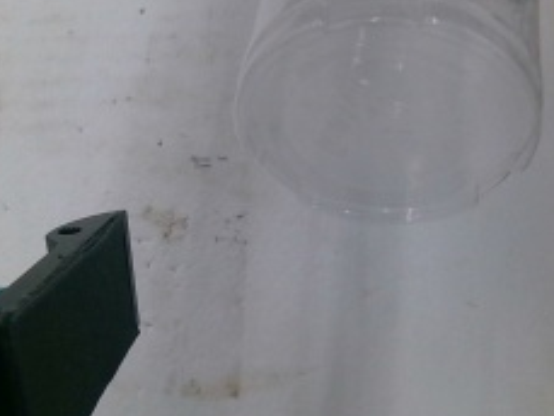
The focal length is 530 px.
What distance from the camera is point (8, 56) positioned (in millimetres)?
258

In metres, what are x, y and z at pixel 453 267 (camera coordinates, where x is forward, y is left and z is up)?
(0.217, -0.075, -0.025)

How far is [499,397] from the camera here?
20.2 centimetres

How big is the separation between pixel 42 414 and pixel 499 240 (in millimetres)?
194

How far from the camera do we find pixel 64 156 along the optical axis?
0.242 m

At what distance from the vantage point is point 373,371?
0.208 meters

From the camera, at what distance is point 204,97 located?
0.245 meters

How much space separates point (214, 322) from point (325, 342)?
4.7cm

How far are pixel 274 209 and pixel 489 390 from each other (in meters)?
0.116

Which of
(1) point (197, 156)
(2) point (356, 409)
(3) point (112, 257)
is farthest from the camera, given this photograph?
(1) point (197, 156)

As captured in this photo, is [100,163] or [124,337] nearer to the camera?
[124,337]

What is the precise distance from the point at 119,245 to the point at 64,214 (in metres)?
0.147

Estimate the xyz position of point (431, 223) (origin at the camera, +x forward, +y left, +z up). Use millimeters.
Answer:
(222, -67, -7)

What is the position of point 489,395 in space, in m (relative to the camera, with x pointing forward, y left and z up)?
(0.203, -0.085, -0.075)

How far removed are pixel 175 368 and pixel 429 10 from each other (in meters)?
0.166

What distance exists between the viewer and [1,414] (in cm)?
7.0

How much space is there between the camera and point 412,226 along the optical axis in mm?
223

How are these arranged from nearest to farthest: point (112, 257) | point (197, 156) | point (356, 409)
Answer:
point (112, 257) < point (356, 409) < point (197, 156)

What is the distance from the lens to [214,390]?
21.1 centimetres

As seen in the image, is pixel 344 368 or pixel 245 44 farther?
pixel 245 44

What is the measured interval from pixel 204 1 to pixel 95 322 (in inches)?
8.09

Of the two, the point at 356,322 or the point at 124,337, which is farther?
the point at 356,322

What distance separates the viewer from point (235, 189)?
0.233 m
